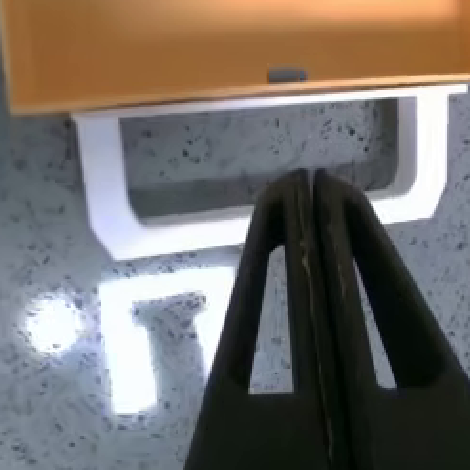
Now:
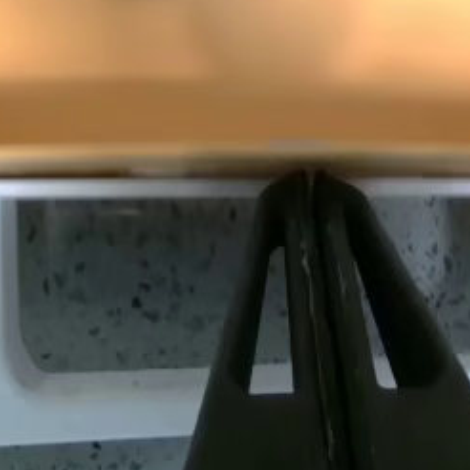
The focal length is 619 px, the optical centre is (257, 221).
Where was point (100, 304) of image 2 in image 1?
[162, 156]
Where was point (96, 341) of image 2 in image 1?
[162, 179]
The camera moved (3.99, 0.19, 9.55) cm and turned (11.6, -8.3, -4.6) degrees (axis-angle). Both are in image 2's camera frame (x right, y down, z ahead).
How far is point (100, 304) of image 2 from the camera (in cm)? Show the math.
In image 1: (162, 156)
Lens distortion: small
Without the rotation = (162, 156) rotated by (-11.6, 8.3, 4.6) degrees = (253, 278)
Shift in x = 253 − 100 = 153 px
Pixels from centre = 253 − 257 = -4 px
Depth = (focal length × move right − pixels from centre × move ahead) ÷ shift = (619 × 3.99 − (-4) × 9.55) ÷ 153 = (2469.81 − (-38.2)) ÷ 153 = 2508.01 ÷ 153 = 16.4 cm
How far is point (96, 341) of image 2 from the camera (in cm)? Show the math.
In image 1: (162, 179)
Lens distortion: small
Without the rotation = (162, 179) rotated by (-11.6, 8.3, 4.6) degrees = (251, 301)
Shift in x = 251 − 96 = 155 px
Pixels from centre = 251 − 257 = -6 px
Depth = (focal length × move right − pixels from centre × move ahead) ÷ shift = (619 × 3.99 − (-6) × 9.55) ÷ 155 = (2469.81 − (-57.3)) ÷ 155 = 2527.11 ÷ 155 = 16.3 cm
